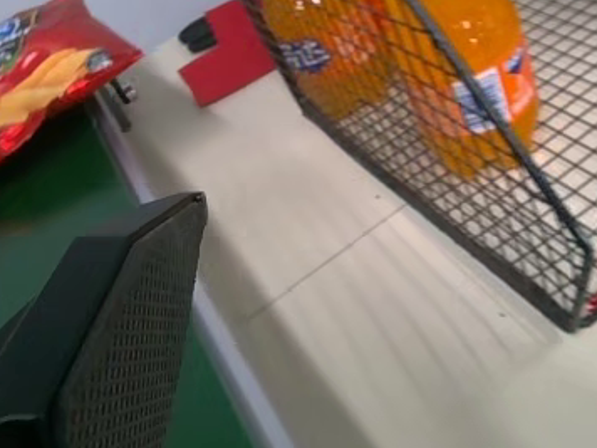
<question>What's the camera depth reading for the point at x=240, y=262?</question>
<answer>~36.1cm</answer>
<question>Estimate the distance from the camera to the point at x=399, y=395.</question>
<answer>~26.5cm</answer>
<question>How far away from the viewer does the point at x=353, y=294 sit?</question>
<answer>~31.3cm</answer>
